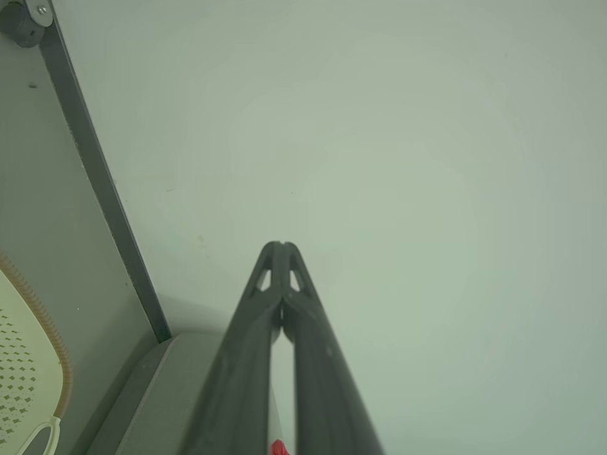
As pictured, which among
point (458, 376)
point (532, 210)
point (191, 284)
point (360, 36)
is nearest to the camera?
point (360, 36)

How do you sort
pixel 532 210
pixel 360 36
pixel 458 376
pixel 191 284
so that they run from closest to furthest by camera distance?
pixel 360 36
pixel 532 210
pixel 191 284
pixel 458 376

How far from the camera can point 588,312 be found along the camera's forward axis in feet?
2.35

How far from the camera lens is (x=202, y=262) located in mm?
708

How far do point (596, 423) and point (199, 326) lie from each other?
1.22 meters

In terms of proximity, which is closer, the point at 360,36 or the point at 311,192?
the point at 360,36

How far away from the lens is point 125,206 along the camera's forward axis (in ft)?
2.12

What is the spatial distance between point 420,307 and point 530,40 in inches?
21.79

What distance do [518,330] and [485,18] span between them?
0.68 meters

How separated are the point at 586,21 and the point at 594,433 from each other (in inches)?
45.48

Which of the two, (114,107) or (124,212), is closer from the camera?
(114,107)

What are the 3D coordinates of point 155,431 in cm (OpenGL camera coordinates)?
(-28.4, -39.7, -53.9)

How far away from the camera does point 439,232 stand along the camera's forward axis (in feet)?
2.15

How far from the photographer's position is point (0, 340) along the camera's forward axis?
1.139 feet

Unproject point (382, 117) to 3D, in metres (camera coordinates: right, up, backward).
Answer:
(0.141, 0.195, -0.561)

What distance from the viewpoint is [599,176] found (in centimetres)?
57.7

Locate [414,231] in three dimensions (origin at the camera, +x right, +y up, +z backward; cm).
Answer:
(23.4, -1.0, -65.8)

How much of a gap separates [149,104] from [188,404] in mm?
601

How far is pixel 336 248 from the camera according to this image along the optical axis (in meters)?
0.68

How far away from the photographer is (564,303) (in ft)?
2.32

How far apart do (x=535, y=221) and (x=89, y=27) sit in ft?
2.97

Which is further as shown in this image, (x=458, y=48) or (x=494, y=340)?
(x=494, y=340)

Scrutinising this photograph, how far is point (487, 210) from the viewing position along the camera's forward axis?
0.62 m
